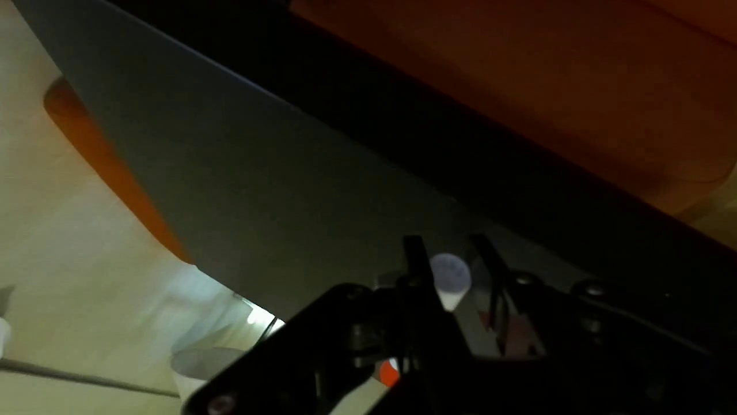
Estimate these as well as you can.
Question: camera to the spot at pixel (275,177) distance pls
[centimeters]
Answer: 25.3 cm, roughly.

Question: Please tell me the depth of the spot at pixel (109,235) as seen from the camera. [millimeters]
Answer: I'd estimate 731 mm.

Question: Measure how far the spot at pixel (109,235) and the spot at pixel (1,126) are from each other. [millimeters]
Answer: Approximately 266 mm.

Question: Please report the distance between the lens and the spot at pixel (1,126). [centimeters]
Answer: Roughly 50.7 cm from the viewpoint.

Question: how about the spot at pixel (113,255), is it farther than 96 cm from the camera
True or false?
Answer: False

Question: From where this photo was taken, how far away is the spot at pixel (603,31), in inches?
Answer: The depth is 16.8 in.

